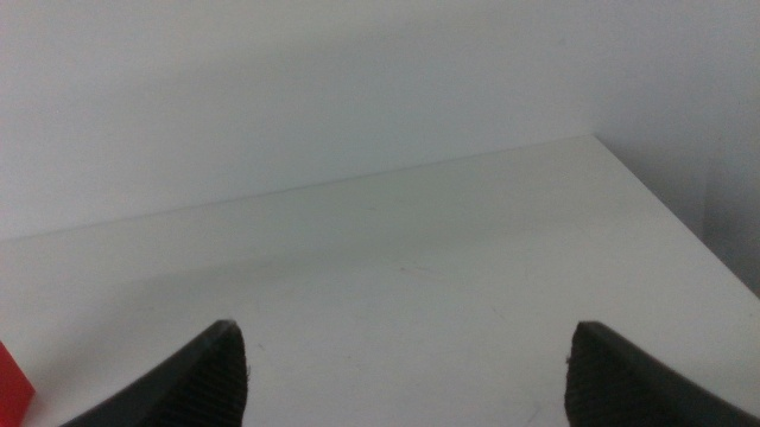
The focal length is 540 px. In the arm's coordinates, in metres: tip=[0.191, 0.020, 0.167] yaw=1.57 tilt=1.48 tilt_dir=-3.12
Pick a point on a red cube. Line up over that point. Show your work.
Red cube: at (12, 382)
Spot straight below the gripper: below the picture
Offset right in the picture ≈ -0.299 m
Offset up in the picture ≈ 0.199 m
Picture right, in the arm's axes = (cos(yaw), sin(yaw)) = (cos(1.57), sin(1.57)) = (0.001, 1.000)
Picture up, in the arm's axes = (-sin(yaw), cos(yaw)) = (-1.000, 0.001)
Move = offset right × picture right + offset up × picture up = -0.299 × (0.001, 1.000) + 0.199 × (-1.000, 0.001) = (-0.199, -0.299) m
Goal = tip + move = (0.191, 0.020) + (-0.199, -0.299) = (-0.008, -0.279) m
Distance to move = √((-0.199)² + (-0.299)²) = 0.359 m
Lined up already (within 0.02 m)? 0.359 ≥ 0.02, so no
